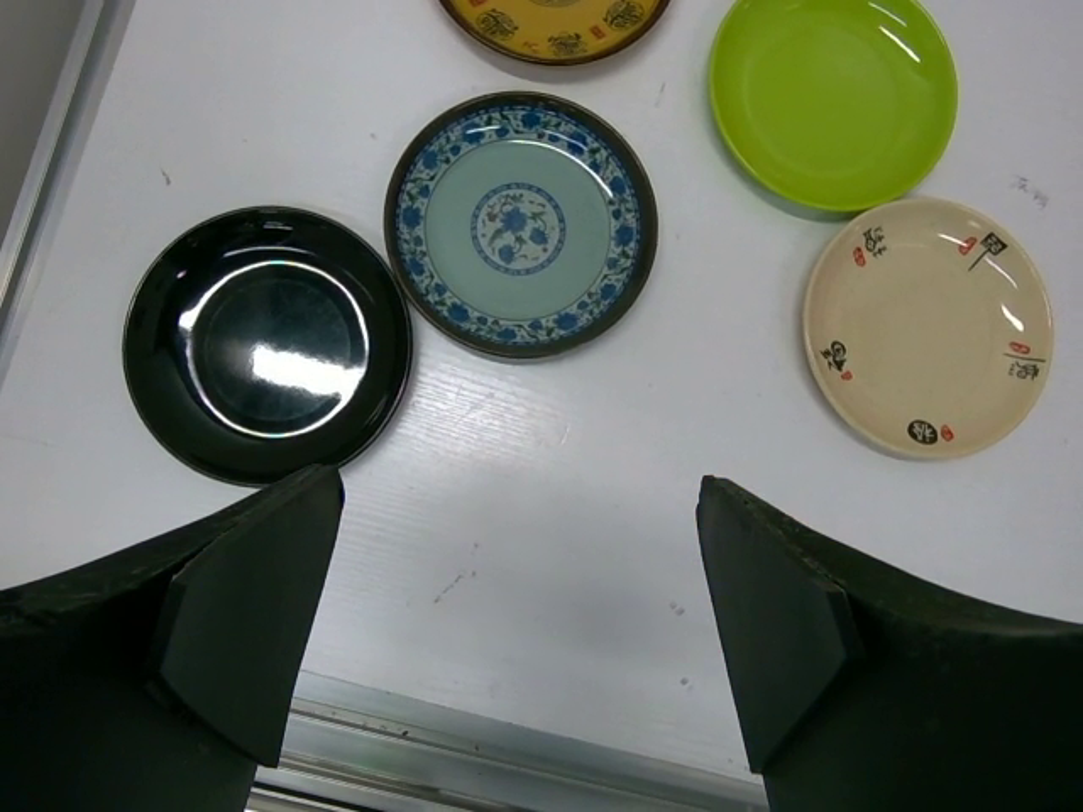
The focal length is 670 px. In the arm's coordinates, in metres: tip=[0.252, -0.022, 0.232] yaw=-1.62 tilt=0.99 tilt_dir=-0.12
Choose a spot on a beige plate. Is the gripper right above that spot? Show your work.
Beige plate: at (926, 305)
Going straight down, the gripper lands at: (492, 484)
Offset right in the image ≈ 0.257 m
Offset up in the image ≈ 0.108 m
Image right, in the arm's axes = (cos(yaw), sin(yaw)) = (cos(-1.62), sin(-1.62)) = (-0.049, -0.999)
Image up, in the arm's axes = (-sin(yaw), cos(yaw)) = (0.999, -0.049)
Move = offset right × image right + offset up × image up = 0.257 × (-0.049, -0.999) + 0.108 × (0.999, -0.049) = (0.095, -0.262) m
Target = tip + move = (0.252, -0.022) + (0.095, -0.262) = (0.347, -0.284) m
Length of the move = √(0.095² + (-0.262)²) = 0.279 m
Lined up (within 0.02 m)? 0.279 ≥ 0.02, so no
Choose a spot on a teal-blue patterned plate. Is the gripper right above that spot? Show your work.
Teal-blue patterned plate: at (520, 215)
Going straight down, the gripper lands at: (492, 484)
Offset right in the image ≈ 0.014 m
Offset up in the image ≈ 0.152 m
Image right, in the arm's axes = (cos(yaw), sin(yaw)) = (cos(-1.62), sin(-1.62)) = (-0.049, -0.999)
Image up, in the arm's axes = (-sin(yaw), cos(yaw)) = (0.999, -0.049)
Move = offset right × image right + offset up × image up = 0.014 × (-0.049, -0.999) + 0.152 × (0.999, -0.049) = (0.151, -0.021) m
Target = tip + move = (0.252, -0.022) + (0.151, -0.021) = (0.403, -0.043) m
Length of the move = √(0.151² + (-0.021)²) = 0.152 m
Lined up (within 0.02 m)? 0.152 ≥ 0.02, so no
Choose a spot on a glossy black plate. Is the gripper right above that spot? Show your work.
Glossy black plate: at (268, 339)
Going straight down, the gripper lands at: (492, 484)
Offset right in the image ≈ -0.123 m
Offset up in the image ≈ 0.077 m
Image right, in the arm's axes = (cos(yaw), sin(yaw)) = (cos(-1.62), sin(-1.62)) = (-0.049, -0.999)
Image up, in the arm's axes = (-sin(yaw), cos(yaw)) = (0.999, -0.049)
Move = offset right × image right + offset up × image up = -0.123 × (-0.049, -0.999) + 0.077 × (0.999, -0.049) = (0.083, 0.119) m
Target = tip + move = (0.252, -0.022) + (0.083, 0.119) = (0.335, 0.097) m
Length of the move = √(0.083² + 0.119²) = 0.145 m
Lined up (within 0.02 m)? 0.145 ≥ 0.02, so no
